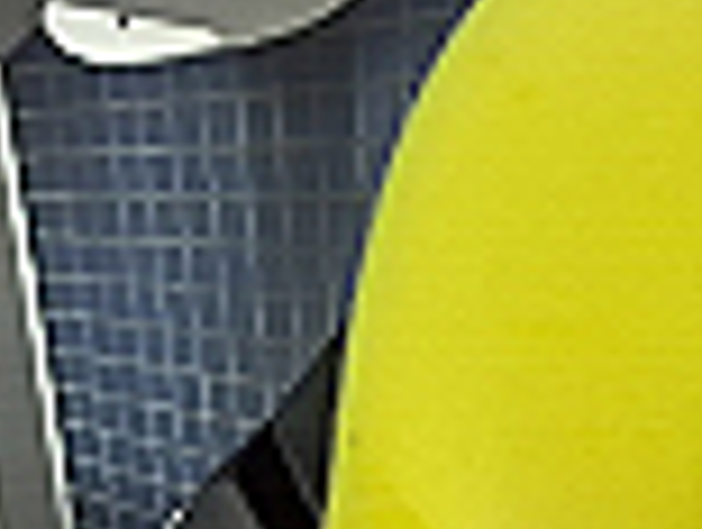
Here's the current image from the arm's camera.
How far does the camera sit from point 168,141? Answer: Roughly 966 millimeters
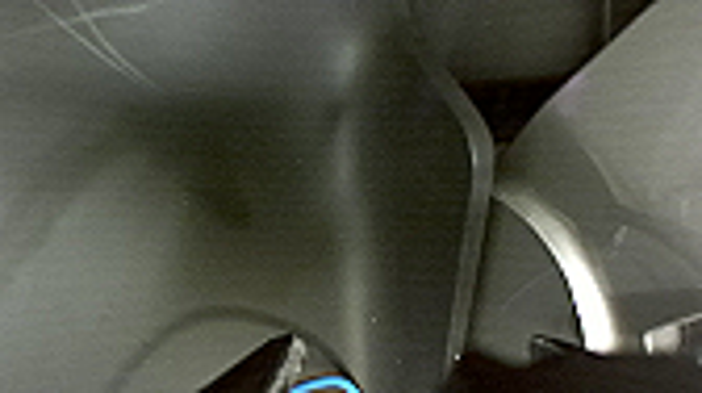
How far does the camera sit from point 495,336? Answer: Roughly 158 millimeters
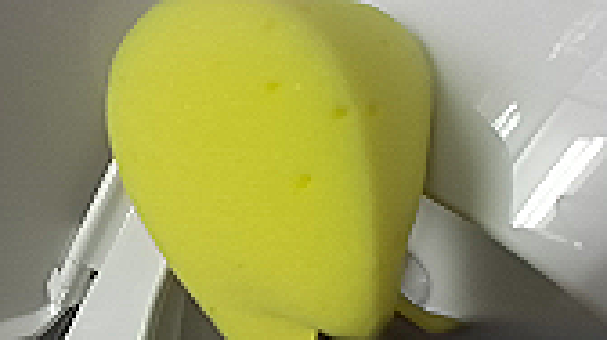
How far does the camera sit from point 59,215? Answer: Roughly 232 millimeters
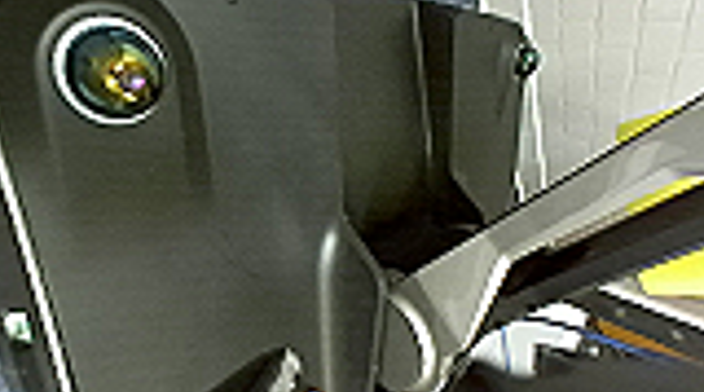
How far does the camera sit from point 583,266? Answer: Roughly 308 millimeters
